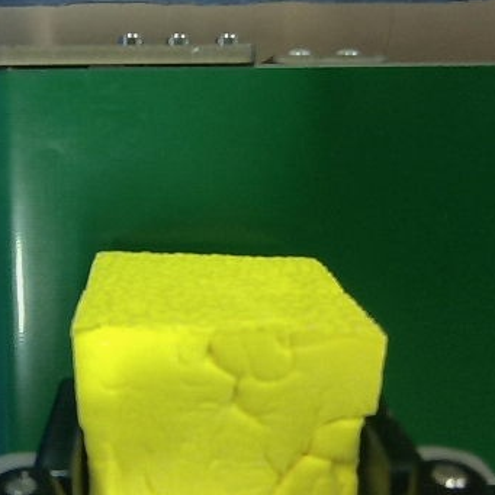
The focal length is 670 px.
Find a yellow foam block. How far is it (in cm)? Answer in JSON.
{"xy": [230, 370], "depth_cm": 12.3}
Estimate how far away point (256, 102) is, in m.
0.188
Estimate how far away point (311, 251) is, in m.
0.190
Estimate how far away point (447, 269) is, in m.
0.191
